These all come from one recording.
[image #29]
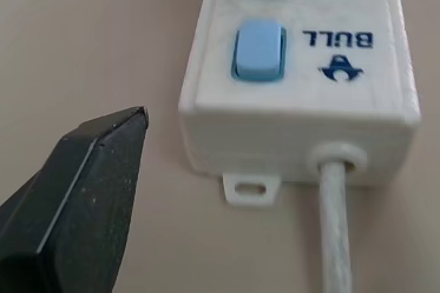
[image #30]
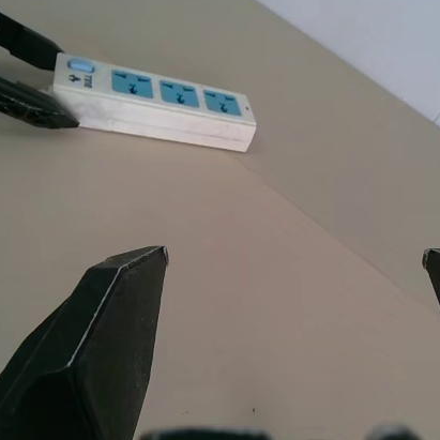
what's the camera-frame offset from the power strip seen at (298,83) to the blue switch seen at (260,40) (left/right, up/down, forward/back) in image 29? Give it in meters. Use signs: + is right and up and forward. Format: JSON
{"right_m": -0.01, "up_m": 0.01, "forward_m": 0.01}
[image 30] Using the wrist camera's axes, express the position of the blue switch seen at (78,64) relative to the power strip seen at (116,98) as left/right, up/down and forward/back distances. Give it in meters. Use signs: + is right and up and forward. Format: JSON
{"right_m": -0.03, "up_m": 0.03, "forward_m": 0.01}
